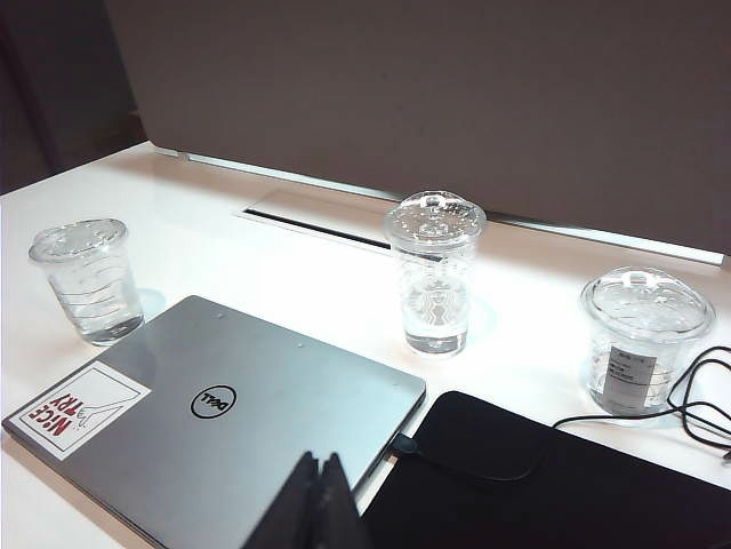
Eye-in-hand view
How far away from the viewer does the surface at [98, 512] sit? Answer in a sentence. Seen from the camera, the surface at [98, 512] lies at a depth of 40.7 cm.
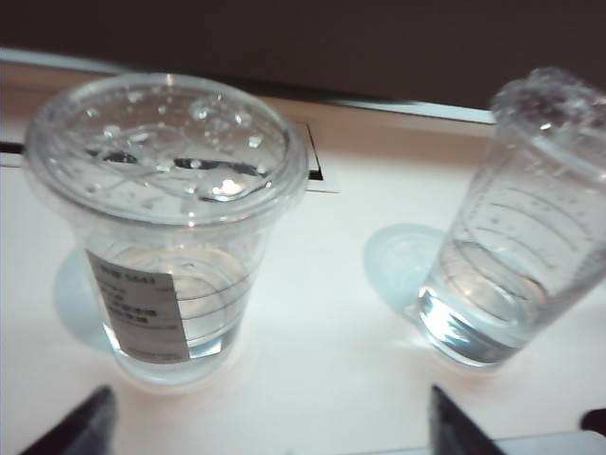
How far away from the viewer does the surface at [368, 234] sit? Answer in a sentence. Seen from the camera, the surface at [368, 234] lies at a depth of 33.2 cm.
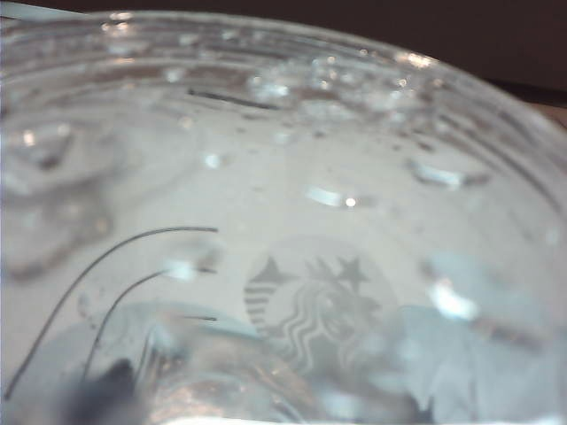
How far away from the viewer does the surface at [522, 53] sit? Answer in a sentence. Seen from the camera, the surface at [522, 53] lies at a depth of 44.4 cm.
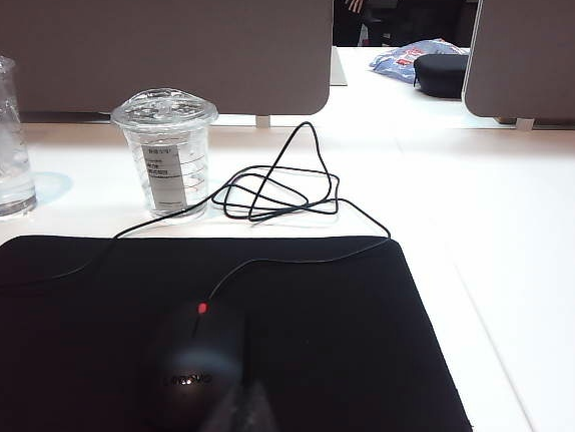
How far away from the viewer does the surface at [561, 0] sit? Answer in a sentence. Seen from the camera, the surface at [561, 0] lies at a depth of 61.2 cm.
